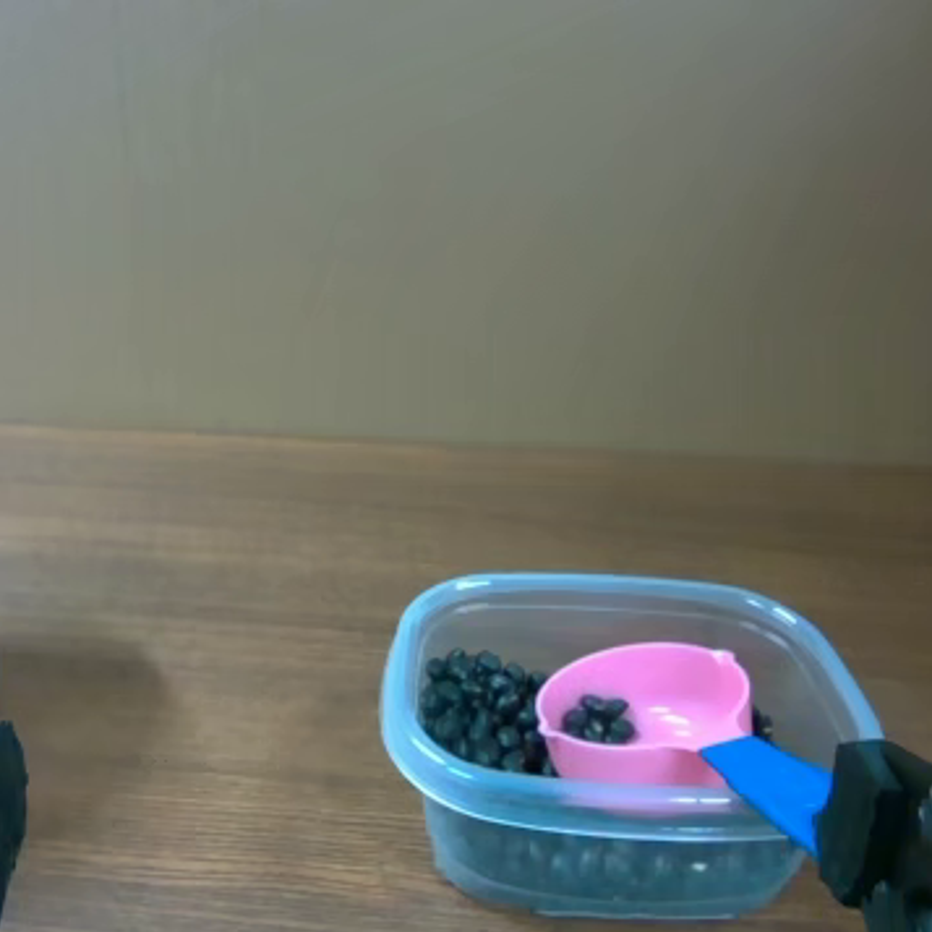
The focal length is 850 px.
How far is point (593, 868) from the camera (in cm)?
25.9
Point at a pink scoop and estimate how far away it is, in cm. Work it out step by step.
Location: (682, 682)
Edges: (539, 714), (750, 714)
Apparent size = 750 - 539 = 211 px
True size ≈ 7.5 cm
Depth = focal length × true size / apparent size = 850 × 7.5 / 211 = 30.2 cm
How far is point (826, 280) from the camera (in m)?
0.580
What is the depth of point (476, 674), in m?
0.324
